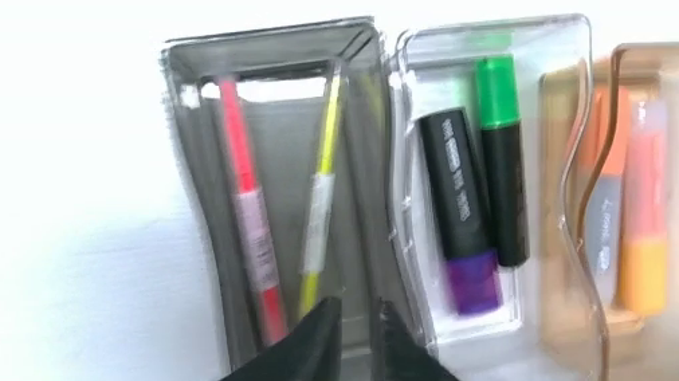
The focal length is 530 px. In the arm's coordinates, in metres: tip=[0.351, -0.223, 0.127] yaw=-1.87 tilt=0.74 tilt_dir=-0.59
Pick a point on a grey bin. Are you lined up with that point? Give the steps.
Grey bin: at (196, 179)
Where the gripper would land if it went straight down: (307, 243)
Error right in the image ≈ -0.052 m
Error up in the image ≈ 0.032 m
Image right, in the arm's axes = (cos(yaw), sin(yaw)) = (cos(-1.87), sin(-1.87)) = (-0.295, -0.956)
Image up, in the arm's axes = (-sin(yaw), cos(yaw)) = (0.956, -0.295)
Move = error right × image right + error up × image up = -0.052 × (-0.295, -0.956) + 0.032 × (0.956, -0.295) = (0.046, 0.040) m
Target = tip + move = (0.351, -0.223) + (0.046, 0.040) = (0.397, -0.183) m
Distance to move = √(0.046² + 0.040²) = 0.061 m
Lined up (within 0.02 m)? 0.061 ≥ 0.02, so no
